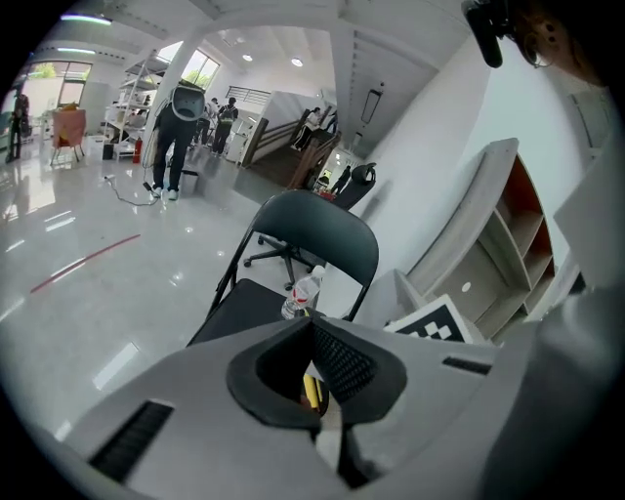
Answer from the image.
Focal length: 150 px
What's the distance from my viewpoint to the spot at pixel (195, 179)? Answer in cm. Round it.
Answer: 151 cm
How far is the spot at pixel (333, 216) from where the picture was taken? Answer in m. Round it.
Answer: 0.47 m
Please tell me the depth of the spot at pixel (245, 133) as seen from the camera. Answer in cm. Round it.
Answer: 298 cm
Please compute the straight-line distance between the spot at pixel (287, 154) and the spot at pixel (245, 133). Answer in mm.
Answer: 1258 mm
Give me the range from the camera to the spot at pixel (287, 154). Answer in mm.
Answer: 3704 mm
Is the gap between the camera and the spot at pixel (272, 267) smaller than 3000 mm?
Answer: Yes
